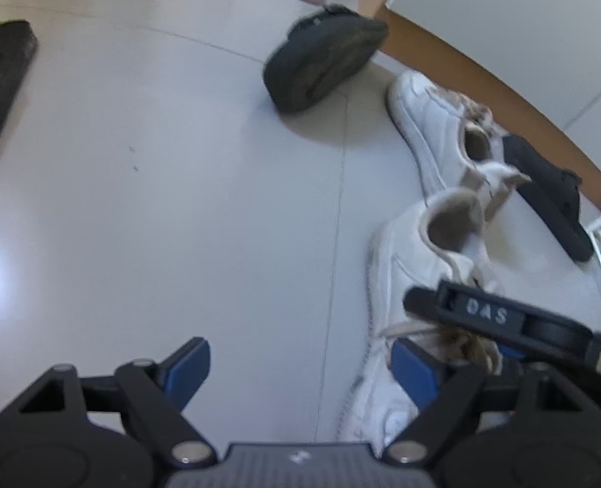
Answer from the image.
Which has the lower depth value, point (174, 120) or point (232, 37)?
Point (174, 120)
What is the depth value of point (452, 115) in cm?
38.5 centimetres
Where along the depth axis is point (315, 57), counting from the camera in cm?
33.9 centimetres
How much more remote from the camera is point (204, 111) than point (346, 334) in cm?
6.7 centimetres
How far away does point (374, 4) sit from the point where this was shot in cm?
59.4 centimetres
